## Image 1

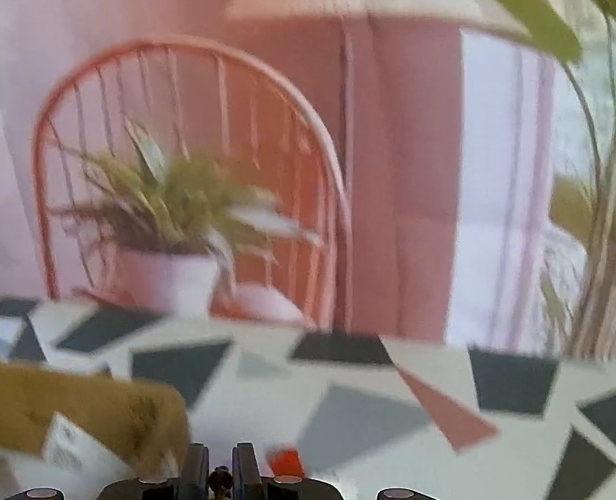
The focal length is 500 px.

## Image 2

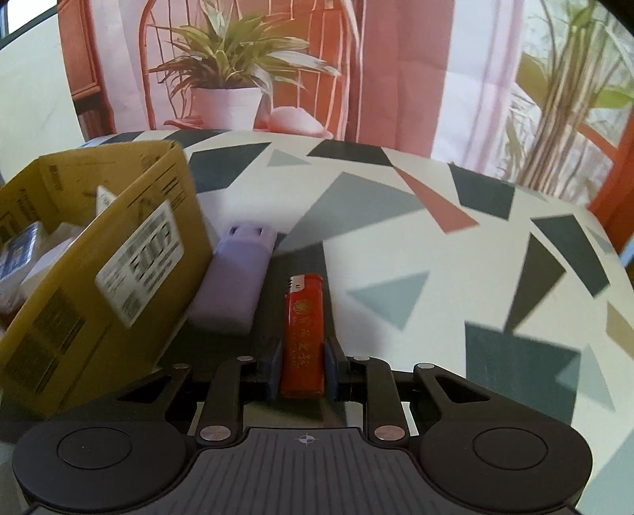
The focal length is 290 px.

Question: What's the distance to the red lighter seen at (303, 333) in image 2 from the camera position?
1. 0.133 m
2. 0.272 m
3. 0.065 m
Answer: 1

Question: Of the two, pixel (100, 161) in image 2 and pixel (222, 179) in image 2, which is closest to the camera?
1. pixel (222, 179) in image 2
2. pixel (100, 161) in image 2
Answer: 2

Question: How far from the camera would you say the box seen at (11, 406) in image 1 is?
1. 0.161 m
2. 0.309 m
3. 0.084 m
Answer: 2

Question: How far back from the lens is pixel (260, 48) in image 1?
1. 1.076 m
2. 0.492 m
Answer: 2

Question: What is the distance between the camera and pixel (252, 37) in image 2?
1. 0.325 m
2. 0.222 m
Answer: 1

